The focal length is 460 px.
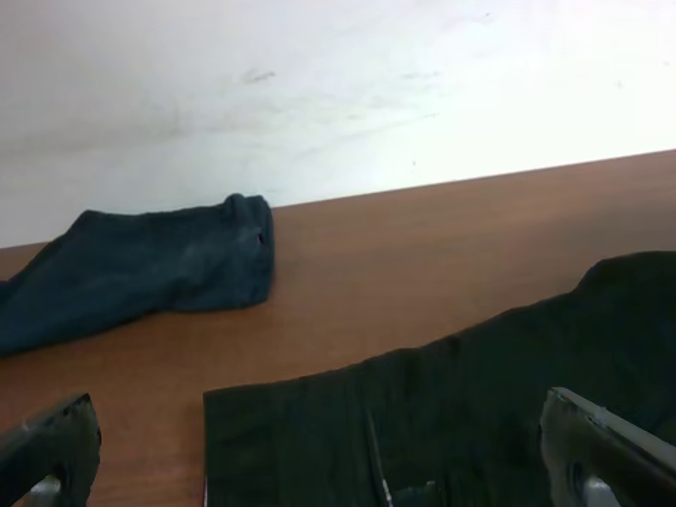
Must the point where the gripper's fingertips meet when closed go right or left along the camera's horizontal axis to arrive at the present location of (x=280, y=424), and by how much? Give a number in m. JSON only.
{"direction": "left", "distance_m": 0.035}

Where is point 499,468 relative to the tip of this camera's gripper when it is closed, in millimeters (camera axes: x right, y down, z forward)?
(98, 91, 172)

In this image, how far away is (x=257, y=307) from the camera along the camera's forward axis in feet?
1.426

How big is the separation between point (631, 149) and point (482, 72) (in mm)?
247

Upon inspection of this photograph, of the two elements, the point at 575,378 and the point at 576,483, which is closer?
the point at 576,483

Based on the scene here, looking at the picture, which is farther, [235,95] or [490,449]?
[235,95]

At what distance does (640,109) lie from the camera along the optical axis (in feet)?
1.993

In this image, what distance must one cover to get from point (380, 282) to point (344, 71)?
0.901ft

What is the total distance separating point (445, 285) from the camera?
43.0 cm

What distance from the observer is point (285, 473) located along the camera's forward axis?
0.277m

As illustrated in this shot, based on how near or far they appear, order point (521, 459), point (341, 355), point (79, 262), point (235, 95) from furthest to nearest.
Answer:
point (235, 95)
point (79, 262)
point (341, 355)
point (521, 459)

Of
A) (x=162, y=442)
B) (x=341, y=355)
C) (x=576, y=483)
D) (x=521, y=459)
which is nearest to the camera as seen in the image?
(x=576, y=483)

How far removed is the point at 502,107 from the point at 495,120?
0.057ft

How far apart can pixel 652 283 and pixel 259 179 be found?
1.477 feet

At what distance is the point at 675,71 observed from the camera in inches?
23.14

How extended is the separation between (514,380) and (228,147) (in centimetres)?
44.0

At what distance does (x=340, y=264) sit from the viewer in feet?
1.591

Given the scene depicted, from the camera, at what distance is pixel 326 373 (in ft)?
1.141

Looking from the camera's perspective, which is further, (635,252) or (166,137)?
(166,137)

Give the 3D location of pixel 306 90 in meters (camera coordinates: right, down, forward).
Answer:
(-0.040, -0.201, 0.564)

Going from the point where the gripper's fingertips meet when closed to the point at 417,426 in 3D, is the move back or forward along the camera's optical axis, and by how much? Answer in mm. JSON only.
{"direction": "forward", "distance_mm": 202}

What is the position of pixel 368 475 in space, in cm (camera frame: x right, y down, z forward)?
(1.8, 13.2, 27.2)

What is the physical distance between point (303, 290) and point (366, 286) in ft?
0.203

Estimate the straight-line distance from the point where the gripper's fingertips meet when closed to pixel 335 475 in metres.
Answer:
0.204

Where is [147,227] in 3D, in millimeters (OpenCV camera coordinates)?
(-241, -33, 568)

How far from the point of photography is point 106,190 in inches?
23.86

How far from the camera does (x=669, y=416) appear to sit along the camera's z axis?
285mm
